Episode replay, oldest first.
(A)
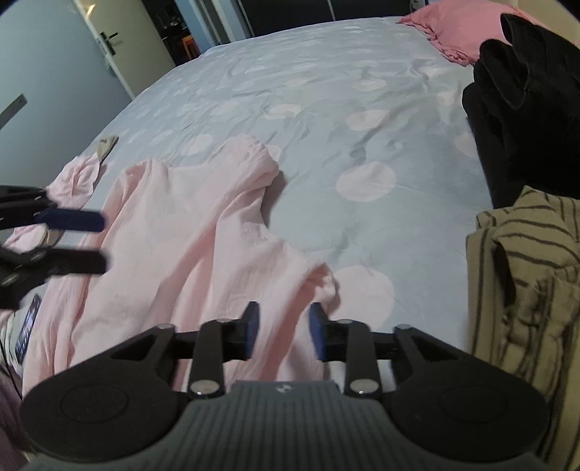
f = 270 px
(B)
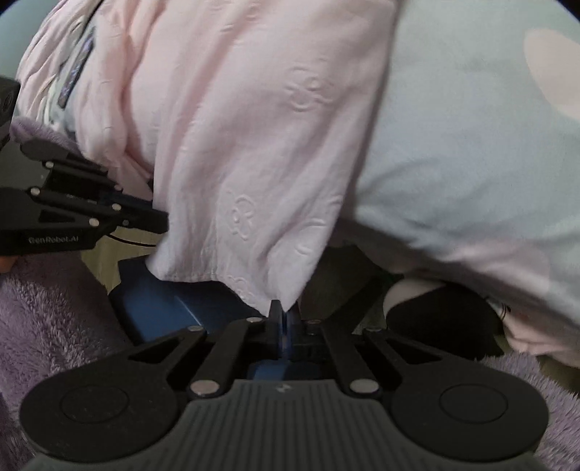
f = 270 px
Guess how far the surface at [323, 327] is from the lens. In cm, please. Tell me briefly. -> 9.6 cm from the camera.
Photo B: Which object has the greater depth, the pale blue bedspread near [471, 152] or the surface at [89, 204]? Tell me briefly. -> That would be the surface at [89, 204].
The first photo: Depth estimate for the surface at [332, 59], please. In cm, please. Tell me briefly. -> 58.2 cm or so.
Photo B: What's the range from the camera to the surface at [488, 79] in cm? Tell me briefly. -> 8.3 cm, roughly.
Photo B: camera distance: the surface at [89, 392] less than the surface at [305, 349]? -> Yep
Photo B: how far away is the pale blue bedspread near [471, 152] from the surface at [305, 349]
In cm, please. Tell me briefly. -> About 11.0 cm apart.
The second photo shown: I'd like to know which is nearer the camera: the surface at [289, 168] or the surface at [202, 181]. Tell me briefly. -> Looks like the surface at [289, 168].
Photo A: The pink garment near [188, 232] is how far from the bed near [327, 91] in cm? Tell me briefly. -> Looks like 37.1 cm.
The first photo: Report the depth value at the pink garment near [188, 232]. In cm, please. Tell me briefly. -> 33.4 cm, roughly.
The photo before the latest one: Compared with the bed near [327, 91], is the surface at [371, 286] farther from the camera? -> Nope
